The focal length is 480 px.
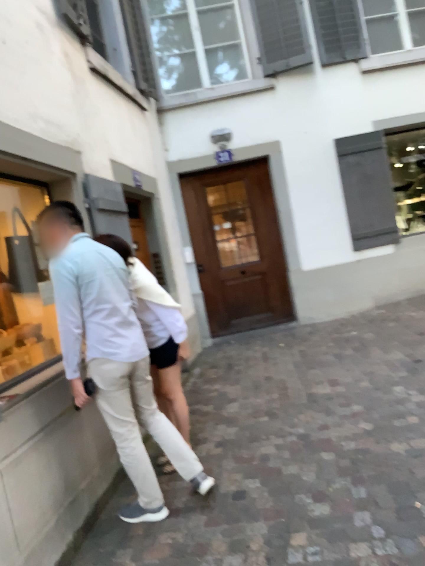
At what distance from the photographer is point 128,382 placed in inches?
95.4

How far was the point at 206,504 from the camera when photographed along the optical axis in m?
2.51

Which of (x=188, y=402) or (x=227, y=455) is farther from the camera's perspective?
(x=188, y=402)

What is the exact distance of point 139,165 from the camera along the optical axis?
4.40 metres

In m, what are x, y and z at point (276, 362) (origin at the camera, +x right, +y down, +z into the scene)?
(0.65, 0.85, 4.74)

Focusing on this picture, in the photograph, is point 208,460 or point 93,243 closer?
point 93,243

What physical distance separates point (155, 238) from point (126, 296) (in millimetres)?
2414

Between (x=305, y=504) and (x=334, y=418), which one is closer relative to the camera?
(x=305, y=504)

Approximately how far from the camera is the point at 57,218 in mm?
2488

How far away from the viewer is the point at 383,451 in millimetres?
2670

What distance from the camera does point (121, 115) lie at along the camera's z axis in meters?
4.31

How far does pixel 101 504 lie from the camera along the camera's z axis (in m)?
2.70

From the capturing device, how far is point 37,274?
3.42 m

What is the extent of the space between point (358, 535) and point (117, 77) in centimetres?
389

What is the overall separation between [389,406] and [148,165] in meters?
3.06

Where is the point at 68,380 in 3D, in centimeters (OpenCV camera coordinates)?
(-73, 53, 243)

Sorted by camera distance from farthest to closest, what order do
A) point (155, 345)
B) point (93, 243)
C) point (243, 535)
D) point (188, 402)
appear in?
point (188, 402) → point (155, 345) → point (93, 243) → point (243, 535)

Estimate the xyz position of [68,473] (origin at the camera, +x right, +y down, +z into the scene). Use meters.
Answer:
(-0.73, 1.00, 2.43)

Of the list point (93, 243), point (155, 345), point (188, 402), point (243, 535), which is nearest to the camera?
point (243, 535)

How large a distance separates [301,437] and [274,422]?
35 centimetres

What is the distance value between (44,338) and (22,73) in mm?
1717

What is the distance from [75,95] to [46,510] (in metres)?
2.66

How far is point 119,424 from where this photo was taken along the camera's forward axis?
238 cm
